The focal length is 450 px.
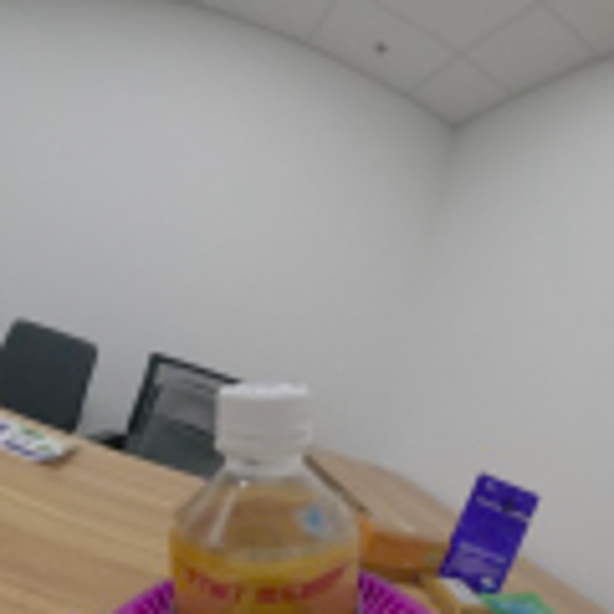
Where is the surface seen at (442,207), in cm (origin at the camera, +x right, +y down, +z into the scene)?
(74.1, -56.9, 234.6)

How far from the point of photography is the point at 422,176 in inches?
93.95

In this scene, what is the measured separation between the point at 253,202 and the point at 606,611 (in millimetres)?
2030

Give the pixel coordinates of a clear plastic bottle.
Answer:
(258, 570)

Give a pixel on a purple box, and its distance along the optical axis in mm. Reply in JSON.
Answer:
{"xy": [488, 529], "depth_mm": 604}

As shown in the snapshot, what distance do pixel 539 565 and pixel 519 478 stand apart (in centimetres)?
29.3

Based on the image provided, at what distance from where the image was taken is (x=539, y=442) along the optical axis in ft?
3.892

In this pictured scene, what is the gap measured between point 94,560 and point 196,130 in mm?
1987

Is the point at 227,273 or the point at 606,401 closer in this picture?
the point at 606,401

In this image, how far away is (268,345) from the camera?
2.018 meters

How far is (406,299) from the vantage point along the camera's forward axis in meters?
2.287

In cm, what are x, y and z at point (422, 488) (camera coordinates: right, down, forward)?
(45.9, 68.1, 158.8)

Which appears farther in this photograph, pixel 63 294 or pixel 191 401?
pixel 63 294

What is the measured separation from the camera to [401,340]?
2219 millimetres

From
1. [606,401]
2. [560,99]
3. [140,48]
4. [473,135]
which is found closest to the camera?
[606,401]

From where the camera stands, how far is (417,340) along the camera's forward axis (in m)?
2.085

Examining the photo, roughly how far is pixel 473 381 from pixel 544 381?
360 mm

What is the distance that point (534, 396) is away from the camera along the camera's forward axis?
1.289 m

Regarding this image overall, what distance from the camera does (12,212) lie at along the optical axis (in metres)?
1.649
